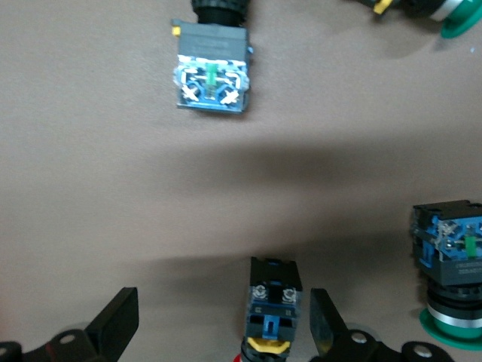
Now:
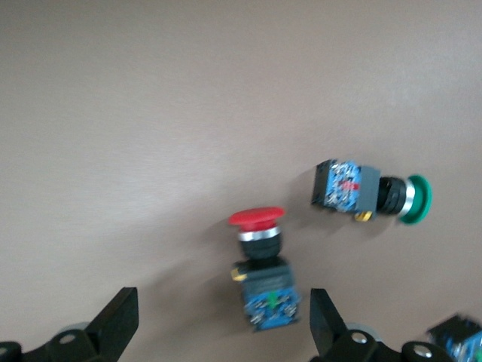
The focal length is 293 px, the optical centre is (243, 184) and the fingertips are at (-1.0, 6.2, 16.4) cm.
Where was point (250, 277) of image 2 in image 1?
[183, 32]
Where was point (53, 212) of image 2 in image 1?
out of view
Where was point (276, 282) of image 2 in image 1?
[220, 48]
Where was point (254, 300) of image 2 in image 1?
[185, 66]
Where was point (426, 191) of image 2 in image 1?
out of view
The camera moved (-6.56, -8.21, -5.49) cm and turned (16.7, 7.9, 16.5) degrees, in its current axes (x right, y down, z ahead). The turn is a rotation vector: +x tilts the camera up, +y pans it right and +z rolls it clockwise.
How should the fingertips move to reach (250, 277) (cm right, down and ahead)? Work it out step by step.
Same point in image 1: (183, 32)
Lens distortion: small
With the camera's turn undone = (183, 32) rotated by (-16.7, -7.9, -16.5) degrees = (120, 150)
Shift in x = 120 - 250 = -130 px
Pixels from centre = 120 - 243 = -123 px
Depth = (focal length * move right - pixels from centre * move ahead) / shift = (293 * (-6.56) - (-123) * (-5.49)) / (-130) = (-1922.08 - 675.27) / (-130) = -2597.35 / (-130) = 20.0 cm
Right of the camera = (x - centre x) * depth / focal length = (250 - 243) * 20.0 / 293 = 0.5 cm
Down from the camera = (y - centre y) * depth / focal length = (277 - 184) * 20.0 / 293 = 6.3 cm
Offset = (right, down, depth) - fingertips = (0.5, 6.3, 20.0) - (-1.0, 6.2, 16.4) = (1.5, 0.1, 3.6) cm
Between the fingers? no
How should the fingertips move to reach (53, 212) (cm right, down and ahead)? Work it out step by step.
Same point in image 1: out of view, so can't triangulate
Estimated depth ≈ 21.1 cm
Right of the camera ≈ -13.9 cm
Down from the camera ≈ 2.0 cm
Offset = (right, down, depth) - fingertips = (-13.9, 2.0, 21.1) - (-1.0, 6.2, 16.4) = (-12.9, -4.2, 4.7) cm
Between the fingers? no
